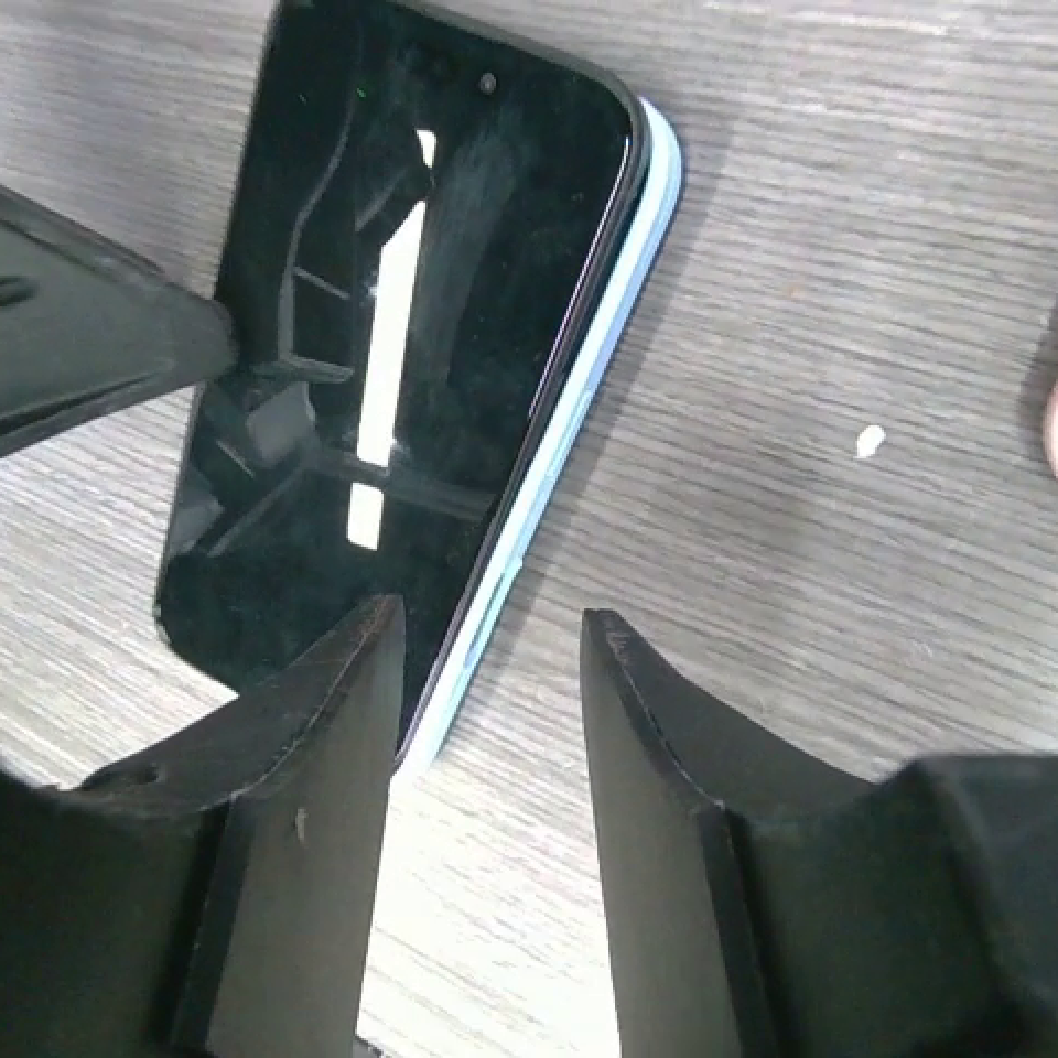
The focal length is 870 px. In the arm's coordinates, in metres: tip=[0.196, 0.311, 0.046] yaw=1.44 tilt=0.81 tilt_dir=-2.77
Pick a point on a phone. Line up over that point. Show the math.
Phone: at (459, 192)
Where the gripper would land: (557, 593)
Offset right in the image ≈ -0.012 m
Offset up in the image ≈ 0.074 m
Image right, in the arm's axes = (cos(yaw), sin(yaw)) = (cos(1.44), sin(1.44)) = (0.130, 0.991)
Image up, in the arm's axes = (-sin(yaw), cos(yaw)) = (-0.991, 0.130)
Move = offset right × image right + offset up × image up = -0.012 × (0.130, 0.991) + 0.074 × (-0.991, 0.130) = (-0.075, -0.002) m
Target = tip + move = (0.196, 0.311) + (-0.075, -0.002) = (0.121, 0.309) m
Length of the move = √((-0.075)² + (-0.002)²) = 0.075 m
Lined up before moving (within 0.02 m)? 0.075 ≥ 0.02, so no
